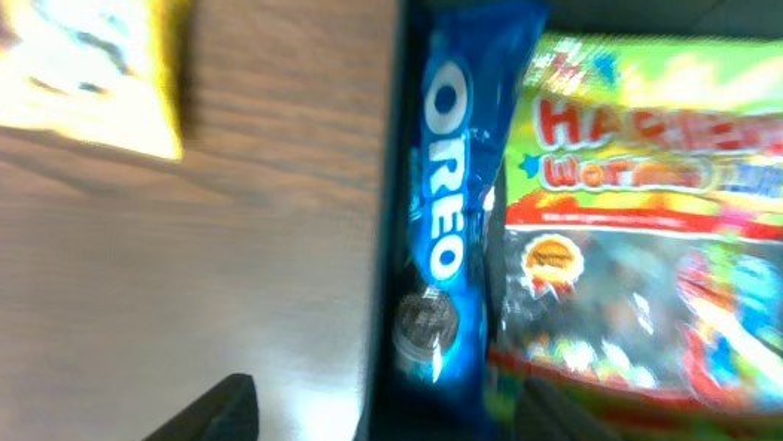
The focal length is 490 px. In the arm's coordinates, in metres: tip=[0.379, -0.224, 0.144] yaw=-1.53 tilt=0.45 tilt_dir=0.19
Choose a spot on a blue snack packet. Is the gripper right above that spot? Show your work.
Blue snack packet: pixel (486, 36)
Where the gripper would land: (397, 313)
Offset right in the picture ≈ 0.033 m
Offset up in the picture ≈ 0.109 m
Picture right, in the arm's axes = (cos(yaw), sin(yaw)) = (cos(-1.53), sin(-1.53)) = (0.041, -0.999)
Picture up, in the arm's axes = (-sin(yaw), cos(yaw)) = (0.999, 0.041)
Move = offset right · picture right + offset up · picture up = 0.033 · (0.041, -0.999) + 0.109 · (0.999, 0.041) = (0.110, -0.028) m
Target = tip + move = (0.379, -0.224) + (0.110, -0.028) = (0.489, -0.252) m
Length of the move = √(0.110² + (-0.028)²) = 0.114 m
Lined up (within 0.02 m)? 0.114 ≥ 0.02, so no
